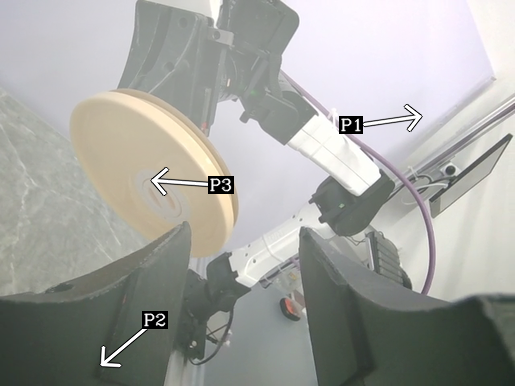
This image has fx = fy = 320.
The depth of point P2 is 0.069 m.
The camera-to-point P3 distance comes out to 0.184 m.
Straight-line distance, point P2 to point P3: 0.127 m.
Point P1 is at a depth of 0.837 m.
